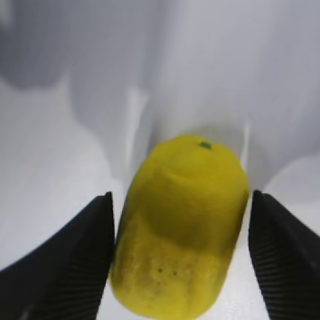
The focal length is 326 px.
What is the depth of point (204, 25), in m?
0.129
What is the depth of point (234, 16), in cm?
12.7
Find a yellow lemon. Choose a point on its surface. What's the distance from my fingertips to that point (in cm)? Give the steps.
Where the fingertips would meet: pixel (180, 216), depth ≈ 12.1 cm
Yellow lemon: pixel (179, 227), depth ≈ 10.6 cm
Forward = object depth - fingertip depth = 10.6 - 12.1 = -1.5 cm
Right of the fingertips ≈ 0.0 cm
Down from the fingertips ≈ 0.0 cm
Distance = sqrt(forward^2 + right^2 + down^2) = sqrt((-1.5)^2 + 0.0^2 + 0.0^2) = 1.5 cm
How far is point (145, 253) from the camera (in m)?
0.108
